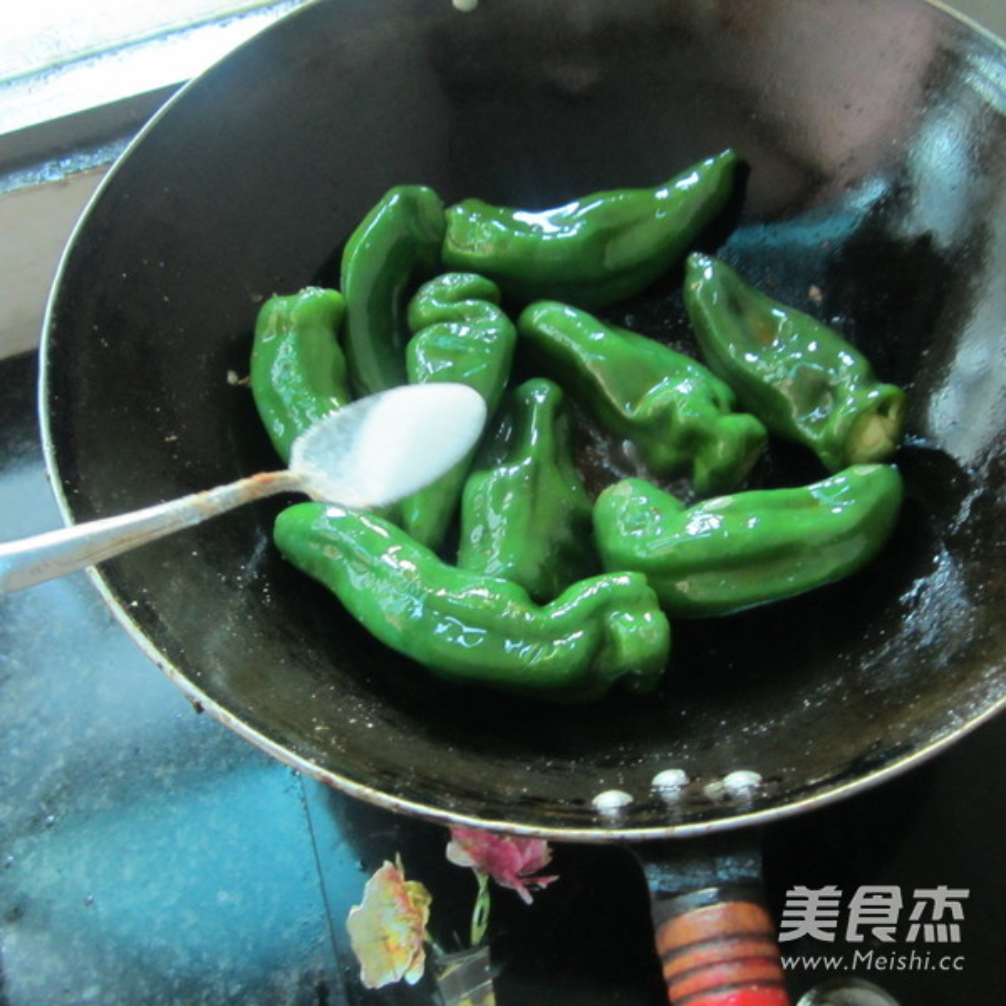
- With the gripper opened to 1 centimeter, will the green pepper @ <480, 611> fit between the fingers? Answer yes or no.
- no
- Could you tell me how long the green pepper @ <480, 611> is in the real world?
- 12.0 centimeters
